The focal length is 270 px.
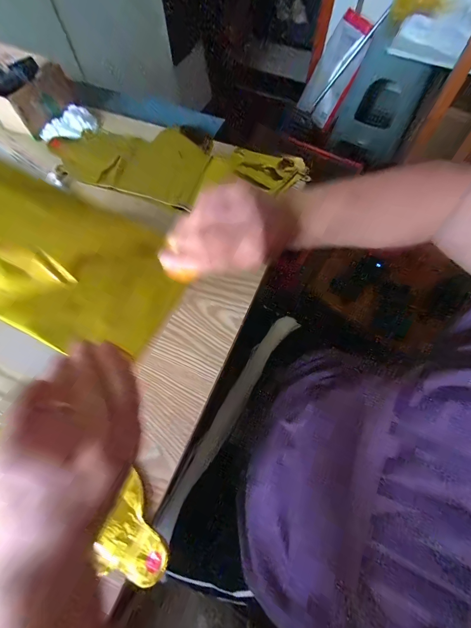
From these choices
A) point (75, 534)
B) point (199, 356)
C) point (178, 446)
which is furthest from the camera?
point (199, 356)

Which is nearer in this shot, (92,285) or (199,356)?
(92,285)

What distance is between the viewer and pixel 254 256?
9.00 inches

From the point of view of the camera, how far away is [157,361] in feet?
1.082

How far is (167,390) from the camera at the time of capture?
1.034 feet

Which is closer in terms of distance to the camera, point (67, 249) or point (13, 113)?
point (67, 249)

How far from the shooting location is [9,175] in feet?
0.759

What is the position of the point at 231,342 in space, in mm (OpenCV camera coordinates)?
(-5, 35, 338)

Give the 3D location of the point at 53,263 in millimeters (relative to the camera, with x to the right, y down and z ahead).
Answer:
(-155, -43, 229)

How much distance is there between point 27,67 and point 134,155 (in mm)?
208

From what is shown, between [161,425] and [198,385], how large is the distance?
2.30 inches

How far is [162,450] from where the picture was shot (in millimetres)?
288

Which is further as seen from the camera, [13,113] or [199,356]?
[13,113]

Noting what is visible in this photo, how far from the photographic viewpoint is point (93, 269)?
250 mm

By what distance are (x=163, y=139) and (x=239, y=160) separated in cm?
16.0

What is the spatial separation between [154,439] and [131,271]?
0.181 meters

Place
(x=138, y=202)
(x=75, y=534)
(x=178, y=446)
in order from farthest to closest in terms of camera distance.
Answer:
(x=138, y=202)
(x=178, y=446)
(x=75, y=534)

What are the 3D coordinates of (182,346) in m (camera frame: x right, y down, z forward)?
(-0.067, 0.040, 0.338)

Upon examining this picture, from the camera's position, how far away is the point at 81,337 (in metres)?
0.237

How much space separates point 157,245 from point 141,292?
2.04 inches

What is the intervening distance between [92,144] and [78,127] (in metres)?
0.043

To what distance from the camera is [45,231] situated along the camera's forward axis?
0.767ft

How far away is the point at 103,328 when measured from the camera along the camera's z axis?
24.9cm
